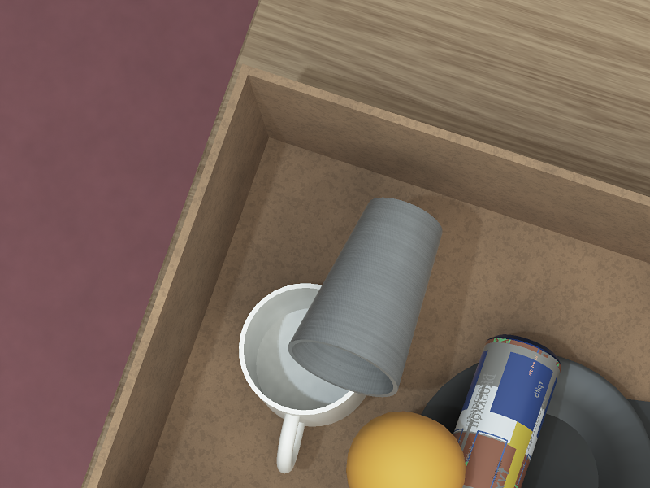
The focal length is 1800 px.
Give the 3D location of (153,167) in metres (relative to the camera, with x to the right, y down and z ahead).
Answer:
(-0.207, -0.091, 2.171)

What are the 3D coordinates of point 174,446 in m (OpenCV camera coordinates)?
(-0.105, 0.141, 1.257)

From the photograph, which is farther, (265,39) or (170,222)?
(170,222)

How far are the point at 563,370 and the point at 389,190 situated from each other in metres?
0.18

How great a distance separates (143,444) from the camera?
1.20 m

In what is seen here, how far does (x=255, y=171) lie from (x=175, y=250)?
18.6 cm

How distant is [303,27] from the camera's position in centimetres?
130.9

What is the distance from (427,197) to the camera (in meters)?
1.28

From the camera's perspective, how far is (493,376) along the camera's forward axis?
3.871ft

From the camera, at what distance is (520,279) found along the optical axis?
4.152 ft

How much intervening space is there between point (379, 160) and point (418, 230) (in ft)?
0.40

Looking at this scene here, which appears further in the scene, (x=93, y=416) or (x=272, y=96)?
(x=93, y=416)

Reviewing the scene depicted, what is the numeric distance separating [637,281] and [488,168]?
0.17m

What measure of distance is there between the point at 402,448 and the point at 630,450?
19.4cm

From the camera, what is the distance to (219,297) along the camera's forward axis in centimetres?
127.4

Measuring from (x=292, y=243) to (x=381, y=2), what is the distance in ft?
0.62

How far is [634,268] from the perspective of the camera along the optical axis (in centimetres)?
126.3

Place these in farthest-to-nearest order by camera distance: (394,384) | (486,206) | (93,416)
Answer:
(93,416) > (486,206) > (394,384)

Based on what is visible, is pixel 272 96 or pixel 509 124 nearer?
pixel 272 96

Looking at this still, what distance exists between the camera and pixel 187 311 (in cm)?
119.7

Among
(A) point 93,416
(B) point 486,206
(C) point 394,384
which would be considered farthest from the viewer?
(A) point 93,416

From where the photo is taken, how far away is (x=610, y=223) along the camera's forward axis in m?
1.18

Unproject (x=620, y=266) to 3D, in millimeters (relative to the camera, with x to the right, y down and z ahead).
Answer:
(207, 16, 1264)
